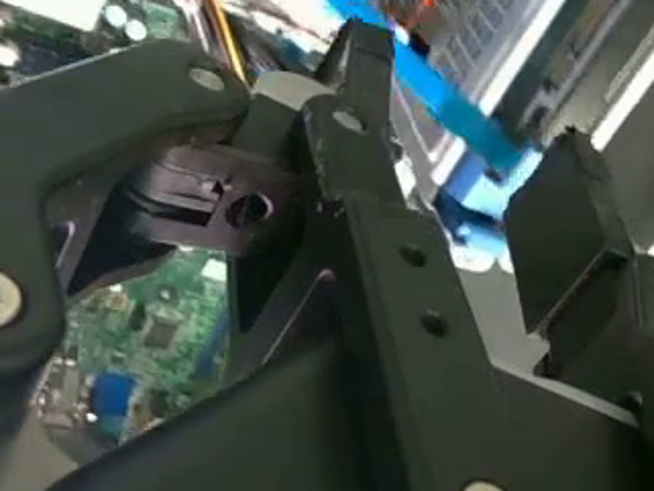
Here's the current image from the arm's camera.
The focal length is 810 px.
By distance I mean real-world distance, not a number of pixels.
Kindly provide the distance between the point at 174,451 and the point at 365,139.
5.7 cm

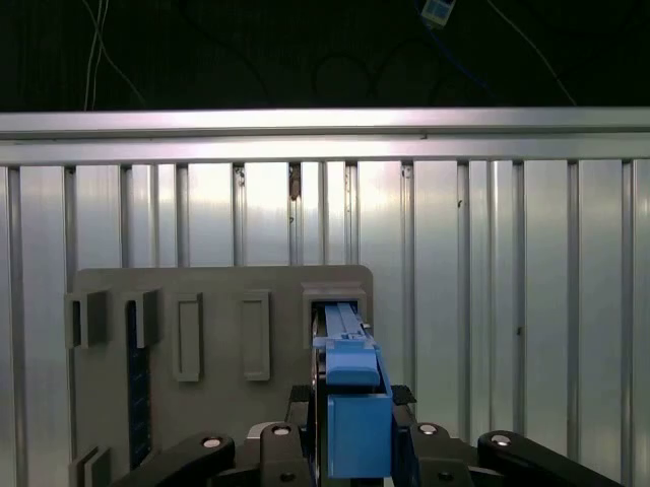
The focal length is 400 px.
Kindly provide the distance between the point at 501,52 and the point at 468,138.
103.0 cm

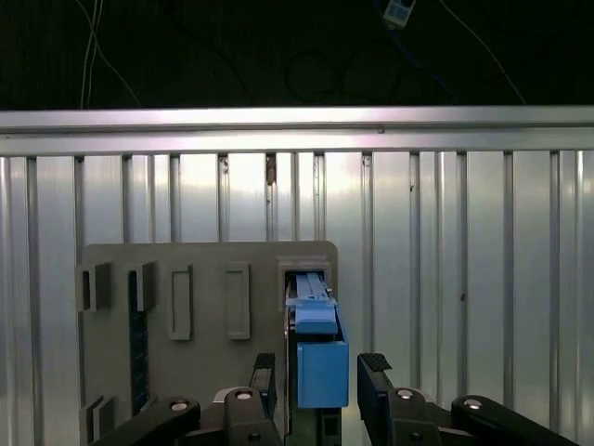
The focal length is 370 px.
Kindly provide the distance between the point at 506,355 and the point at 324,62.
102.5 cm

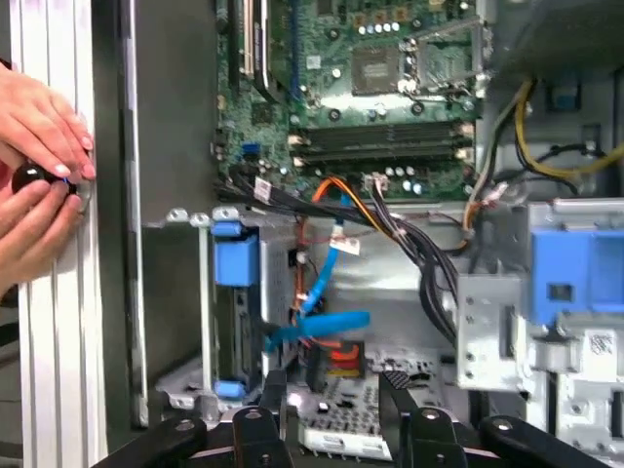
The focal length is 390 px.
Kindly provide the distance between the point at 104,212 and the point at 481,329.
23.5 cm

